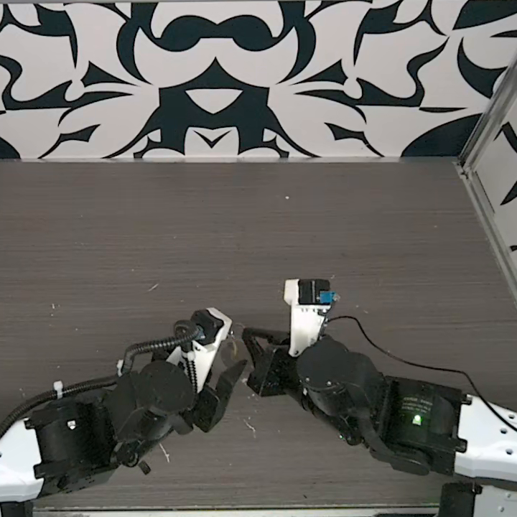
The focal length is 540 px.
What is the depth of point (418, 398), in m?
0.540
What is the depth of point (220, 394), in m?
0.617
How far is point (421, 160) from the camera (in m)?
1.263
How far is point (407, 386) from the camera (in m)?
0.558
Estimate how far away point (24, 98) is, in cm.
114.8
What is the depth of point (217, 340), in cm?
61.7
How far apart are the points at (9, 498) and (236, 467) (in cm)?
40.8
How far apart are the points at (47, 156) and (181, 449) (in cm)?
73.0
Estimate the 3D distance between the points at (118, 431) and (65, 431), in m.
0.054
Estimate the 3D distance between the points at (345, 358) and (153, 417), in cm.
19.3
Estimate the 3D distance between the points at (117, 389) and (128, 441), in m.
0.067
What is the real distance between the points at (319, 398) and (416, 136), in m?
0.866
